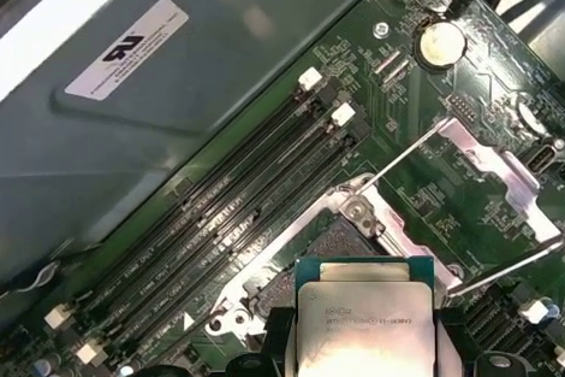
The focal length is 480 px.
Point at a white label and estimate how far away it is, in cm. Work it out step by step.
Location: (165, 17)
Opposite edges: (81, 97), (176, 6)
Apparent size = √((176 - 81)² + (97 - 6)²) = 132 px
Physical size ≈ 3.0 cm
Distance = focal length × physical size / apparent size = 480 × 3.0 / 132 = 10.9 cm
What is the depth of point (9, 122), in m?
0.09
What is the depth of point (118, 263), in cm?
21.5
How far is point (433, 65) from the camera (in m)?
0.21
